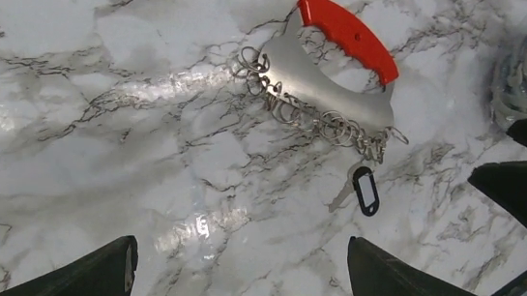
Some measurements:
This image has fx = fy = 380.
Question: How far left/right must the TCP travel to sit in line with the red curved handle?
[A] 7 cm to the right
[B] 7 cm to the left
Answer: A

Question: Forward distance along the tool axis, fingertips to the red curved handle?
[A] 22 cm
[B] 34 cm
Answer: A

